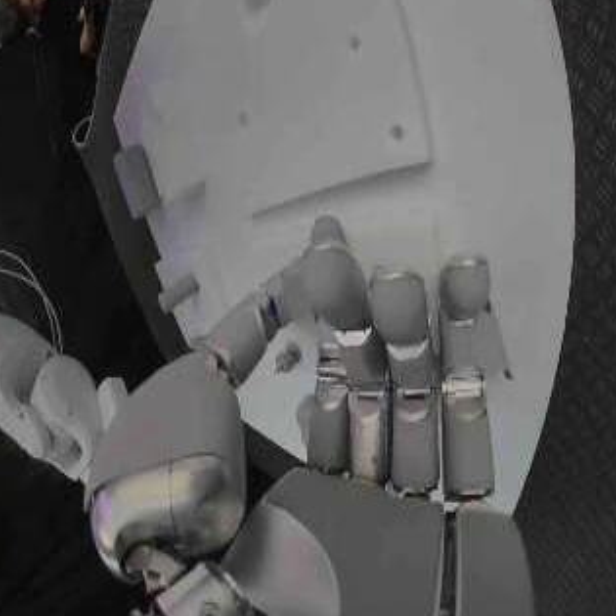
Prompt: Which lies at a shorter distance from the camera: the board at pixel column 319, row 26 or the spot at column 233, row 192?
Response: The board at pixel column 319, row 26.

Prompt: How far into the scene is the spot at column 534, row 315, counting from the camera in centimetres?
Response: Approximately 8.3 centimetres.

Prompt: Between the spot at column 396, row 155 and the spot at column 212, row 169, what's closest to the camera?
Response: The spot at column 396, row 155.

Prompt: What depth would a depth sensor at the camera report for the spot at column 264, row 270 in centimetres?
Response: Approximately 16.8 centimetres.

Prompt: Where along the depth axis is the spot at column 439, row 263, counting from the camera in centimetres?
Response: Approximately 9.8 centimetres.

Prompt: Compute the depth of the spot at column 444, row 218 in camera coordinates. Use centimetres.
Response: Approximately 9.5 centimetres.

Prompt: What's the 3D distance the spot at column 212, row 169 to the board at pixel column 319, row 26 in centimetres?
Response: Approximately 11.4 centimetres.

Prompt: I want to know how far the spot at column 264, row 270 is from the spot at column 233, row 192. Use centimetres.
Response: Approximately 4.8 centimetres.

